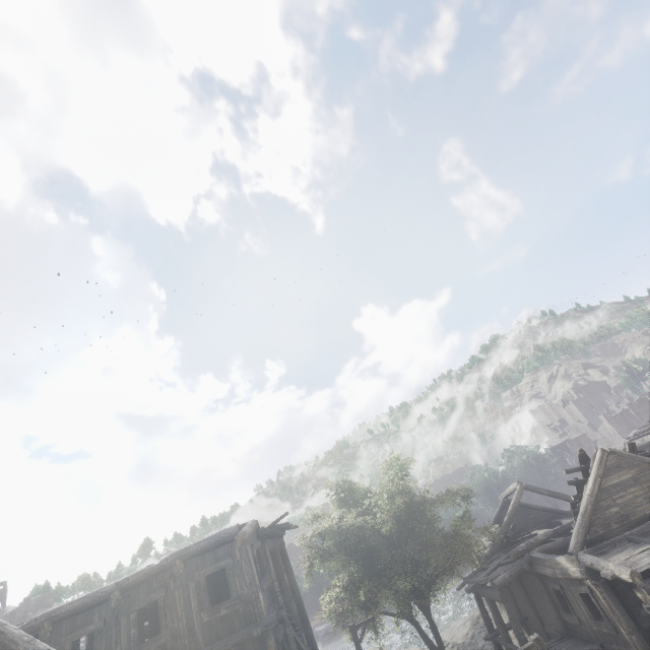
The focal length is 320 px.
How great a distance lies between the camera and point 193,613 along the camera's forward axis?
423 inches

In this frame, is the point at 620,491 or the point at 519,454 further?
the point at 519,454

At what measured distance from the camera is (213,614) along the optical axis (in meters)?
10.6

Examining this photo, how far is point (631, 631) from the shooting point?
455 inches

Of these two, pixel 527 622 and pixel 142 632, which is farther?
pixel 527 622

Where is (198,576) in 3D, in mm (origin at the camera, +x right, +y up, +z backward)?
(-4353, -8653, -11188)

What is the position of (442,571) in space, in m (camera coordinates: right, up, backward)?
(7.26, -15.25, -20.12)

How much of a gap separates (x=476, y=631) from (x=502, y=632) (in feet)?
36.7

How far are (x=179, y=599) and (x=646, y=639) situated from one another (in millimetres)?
16557

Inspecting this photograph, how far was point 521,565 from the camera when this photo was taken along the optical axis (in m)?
16.7

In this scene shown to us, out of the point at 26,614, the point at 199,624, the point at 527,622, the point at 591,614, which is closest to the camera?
the point at 199,624

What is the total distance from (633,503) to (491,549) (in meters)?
10.9

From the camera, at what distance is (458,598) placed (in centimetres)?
4394

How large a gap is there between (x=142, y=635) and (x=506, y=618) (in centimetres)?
2256

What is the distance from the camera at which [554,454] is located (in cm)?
6431

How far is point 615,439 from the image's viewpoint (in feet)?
204

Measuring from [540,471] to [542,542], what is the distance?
5221cm

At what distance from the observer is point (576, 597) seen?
14008 mm

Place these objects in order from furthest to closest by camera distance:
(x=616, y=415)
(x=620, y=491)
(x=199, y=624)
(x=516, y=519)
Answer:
(x=616, y=415)
(x=516, y=519)
(x=620, y=491)
(x=199, y=624)

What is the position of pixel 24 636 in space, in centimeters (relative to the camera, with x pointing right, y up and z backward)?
(-652, -676, -706)

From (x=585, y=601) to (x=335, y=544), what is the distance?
1294 centimetres

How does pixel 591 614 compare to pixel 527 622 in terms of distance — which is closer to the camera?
pixel 591 614

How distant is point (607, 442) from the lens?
6488cm
